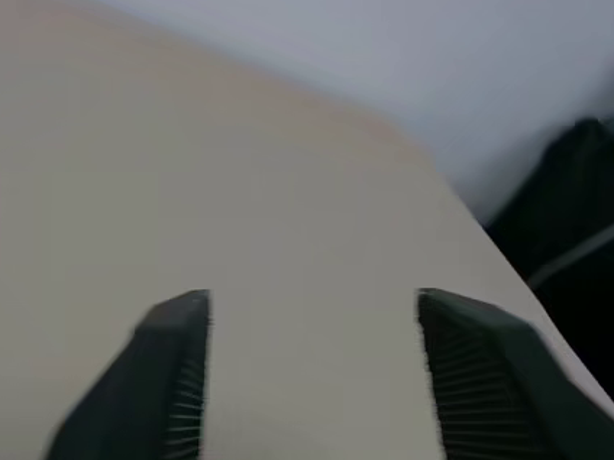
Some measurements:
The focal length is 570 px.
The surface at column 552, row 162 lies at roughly 96.1 cm from the camera.
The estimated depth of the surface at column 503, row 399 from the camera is 7.3 cm.
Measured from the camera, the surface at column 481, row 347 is 7.9 cm away.
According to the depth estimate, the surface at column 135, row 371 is 6.9 cm from the camera.
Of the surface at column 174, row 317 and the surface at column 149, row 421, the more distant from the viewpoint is the surface at column 174, row 317.
